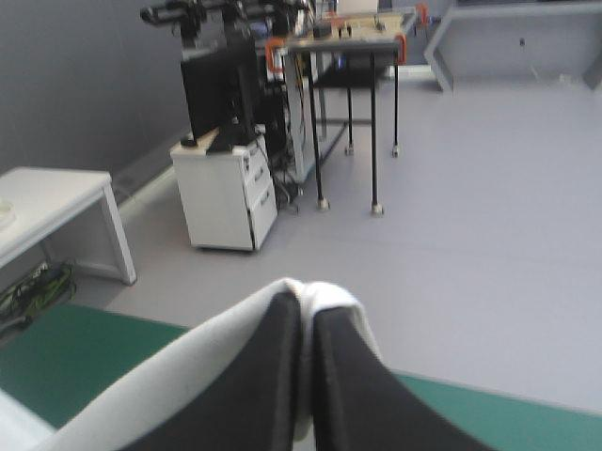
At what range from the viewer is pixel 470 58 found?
4178 mm

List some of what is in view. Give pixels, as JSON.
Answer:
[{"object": "T-shirt", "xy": [180, 371]}]

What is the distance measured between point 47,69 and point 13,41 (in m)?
0.215

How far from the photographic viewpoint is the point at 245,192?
2.272 metres

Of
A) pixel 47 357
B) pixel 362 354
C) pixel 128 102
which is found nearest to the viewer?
pixel 362 354

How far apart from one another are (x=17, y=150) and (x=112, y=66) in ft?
2.681

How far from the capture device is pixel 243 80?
2.279 meters

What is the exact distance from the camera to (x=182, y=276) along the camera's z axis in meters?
2.277

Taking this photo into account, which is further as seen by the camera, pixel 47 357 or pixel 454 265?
pixel 454 265

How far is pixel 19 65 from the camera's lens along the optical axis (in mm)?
2279

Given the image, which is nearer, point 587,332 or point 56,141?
point 587,332

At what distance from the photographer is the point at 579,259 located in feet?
6.661

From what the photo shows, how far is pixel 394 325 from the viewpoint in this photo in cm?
178.3

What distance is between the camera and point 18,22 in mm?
2243

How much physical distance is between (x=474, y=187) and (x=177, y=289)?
172.7 cm

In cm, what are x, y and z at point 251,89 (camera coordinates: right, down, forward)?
(-24.6, -58.0, 236.4)

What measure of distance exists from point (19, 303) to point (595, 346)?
2444mm

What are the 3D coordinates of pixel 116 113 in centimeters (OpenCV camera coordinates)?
(-114.7, -56.6, 291.8)
